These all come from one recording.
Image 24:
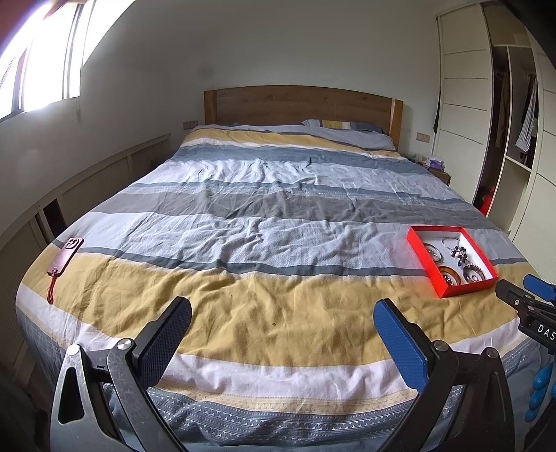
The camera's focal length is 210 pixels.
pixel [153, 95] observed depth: 138.4 centimeters
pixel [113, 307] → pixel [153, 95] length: 200.9 centimeters
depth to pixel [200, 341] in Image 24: 26.6 centimeters
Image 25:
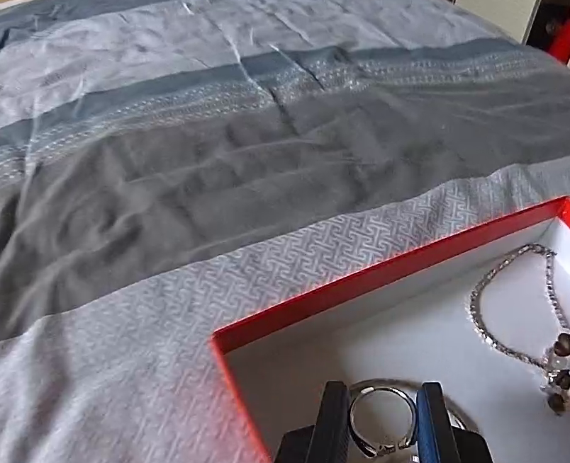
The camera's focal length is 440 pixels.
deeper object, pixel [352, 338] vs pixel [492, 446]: pixel [352, 338]
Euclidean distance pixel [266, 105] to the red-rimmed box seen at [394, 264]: 22.0 centimeters
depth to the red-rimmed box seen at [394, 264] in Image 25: 18.2 centimeters
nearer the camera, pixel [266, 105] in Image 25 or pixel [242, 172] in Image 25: pixel [242, 172] in Image 25
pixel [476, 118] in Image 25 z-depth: 35.8 centimeters
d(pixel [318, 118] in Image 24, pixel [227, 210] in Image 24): 154.6 centimeters
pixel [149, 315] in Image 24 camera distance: 28.7 centimeters
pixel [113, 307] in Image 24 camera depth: 28.4 centimeters
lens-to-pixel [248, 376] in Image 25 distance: 17.8 centimeters
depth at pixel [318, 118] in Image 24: 167.8 centimeters
